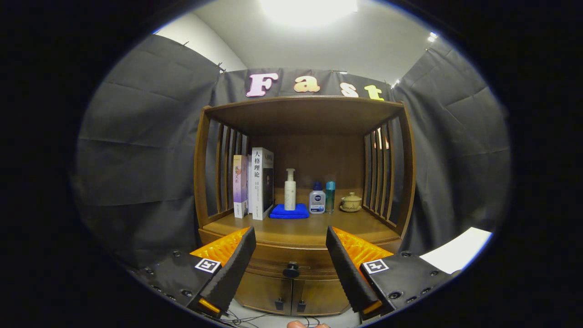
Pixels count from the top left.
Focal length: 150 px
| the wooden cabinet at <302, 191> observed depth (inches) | 25.3 |
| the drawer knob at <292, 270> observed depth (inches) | 10.5 |
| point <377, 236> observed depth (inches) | 12.1 |
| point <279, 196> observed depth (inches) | 25.4 |
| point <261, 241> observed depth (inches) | 12.4 |
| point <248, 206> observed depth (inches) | 19.9 |
